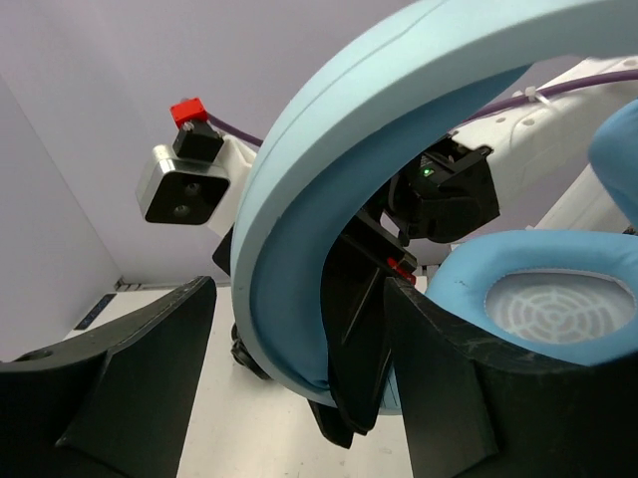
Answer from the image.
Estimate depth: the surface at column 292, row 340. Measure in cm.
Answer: Around 13.8 centimeters.
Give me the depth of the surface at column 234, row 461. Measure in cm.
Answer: Around 48.0 centimeters.
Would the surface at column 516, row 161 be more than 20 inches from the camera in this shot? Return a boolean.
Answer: False
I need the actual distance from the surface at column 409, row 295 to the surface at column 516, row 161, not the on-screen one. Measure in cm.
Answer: Around 22.0 centimeters.
